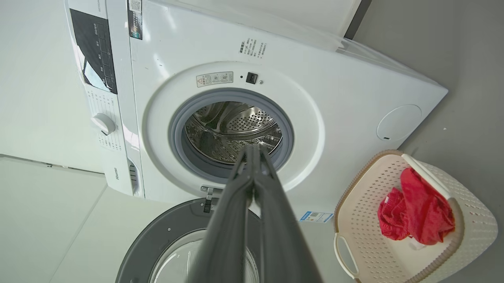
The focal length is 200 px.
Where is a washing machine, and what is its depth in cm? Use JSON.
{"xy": [214, 77], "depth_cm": 42.9}
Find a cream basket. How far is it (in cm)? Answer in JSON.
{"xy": [389, 262], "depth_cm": 50.2}
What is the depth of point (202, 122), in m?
0.956
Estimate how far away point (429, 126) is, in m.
0.503
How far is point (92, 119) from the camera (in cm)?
47.2
